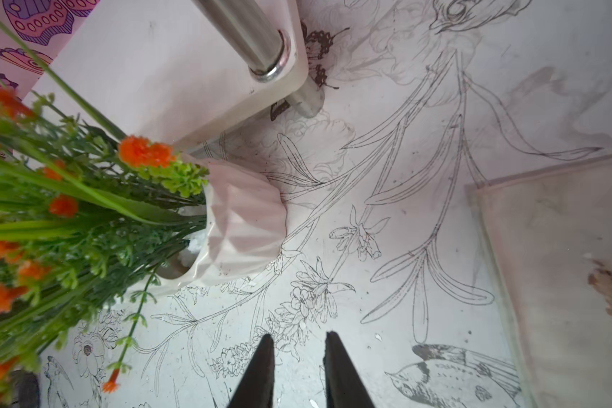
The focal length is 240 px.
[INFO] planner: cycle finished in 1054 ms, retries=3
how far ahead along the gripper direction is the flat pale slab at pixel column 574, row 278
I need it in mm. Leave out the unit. 34
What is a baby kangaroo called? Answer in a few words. A joey
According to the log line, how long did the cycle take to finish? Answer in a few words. 1054 ms
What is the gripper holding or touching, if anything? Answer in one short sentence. The gripper is not holding anything.
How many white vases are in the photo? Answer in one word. One
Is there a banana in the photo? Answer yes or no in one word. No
